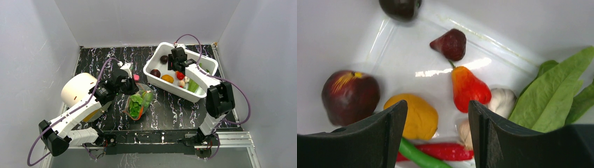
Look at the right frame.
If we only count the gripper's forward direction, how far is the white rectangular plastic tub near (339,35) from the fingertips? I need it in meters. 0.110 meters
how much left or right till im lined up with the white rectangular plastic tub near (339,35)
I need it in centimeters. Left: 13.9 centimeters
